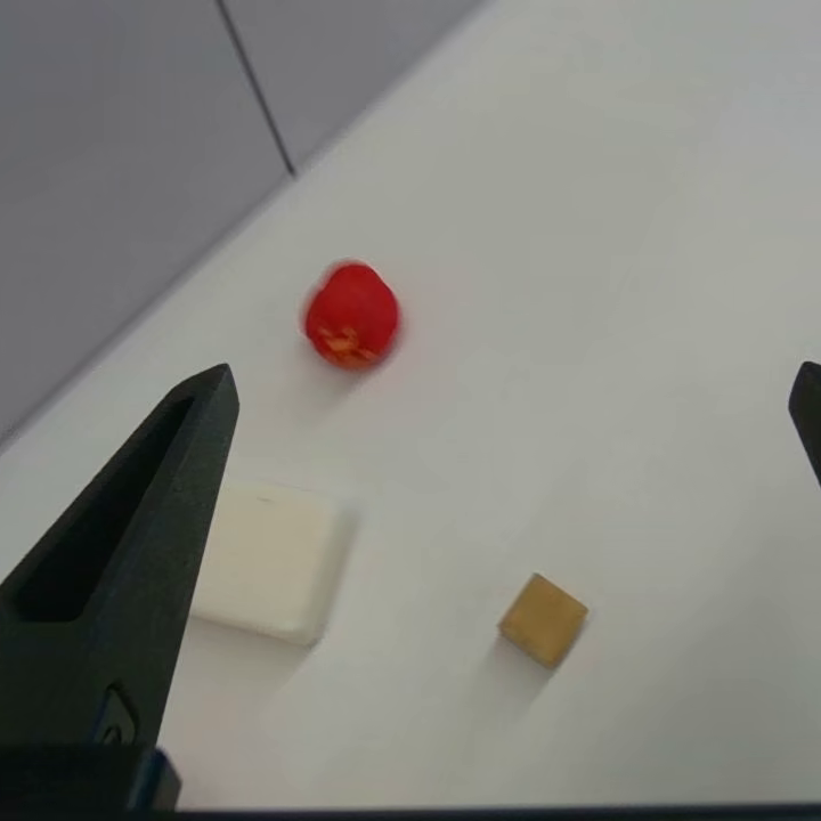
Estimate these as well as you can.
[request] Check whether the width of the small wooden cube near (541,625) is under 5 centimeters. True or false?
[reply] true
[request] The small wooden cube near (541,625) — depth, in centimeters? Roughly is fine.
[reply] approximately 30 centimeters
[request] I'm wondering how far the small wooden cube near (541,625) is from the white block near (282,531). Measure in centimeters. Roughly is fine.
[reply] approximately 12 centimeters
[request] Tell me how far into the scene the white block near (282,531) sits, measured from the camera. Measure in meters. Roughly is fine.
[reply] approximately 0.32 meters
